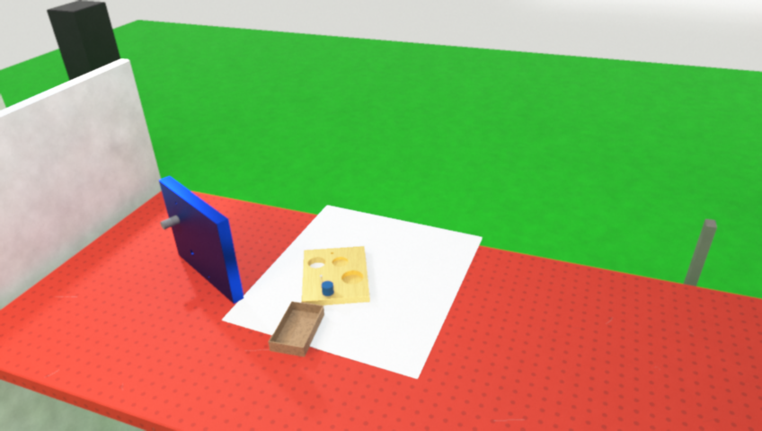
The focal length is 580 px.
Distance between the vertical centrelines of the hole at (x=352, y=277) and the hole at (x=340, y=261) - 49mm
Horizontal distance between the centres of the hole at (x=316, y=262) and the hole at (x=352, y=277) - 78mm
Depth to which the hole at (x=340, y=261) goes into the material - 6mm
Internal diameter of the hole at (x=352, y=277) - 37mm
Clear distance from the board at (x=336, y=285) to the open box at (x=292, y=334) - 8mm
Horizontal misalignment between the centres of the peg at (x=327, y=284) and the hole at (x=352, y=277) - 54mm
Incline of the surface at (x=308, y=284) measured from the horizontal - 0 degrees
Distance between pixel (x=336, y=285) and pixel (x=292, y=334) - 119mm
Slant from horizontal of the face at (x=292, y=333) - 0 degrees
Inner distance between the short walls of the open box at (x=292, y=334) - 89mm
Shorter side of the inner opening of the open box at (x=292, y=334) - 51mm
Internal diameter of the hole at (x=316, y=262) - 31mm
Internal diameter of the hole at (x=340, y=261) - 28mm
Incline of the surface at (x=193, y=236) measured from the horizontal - 90 degrees
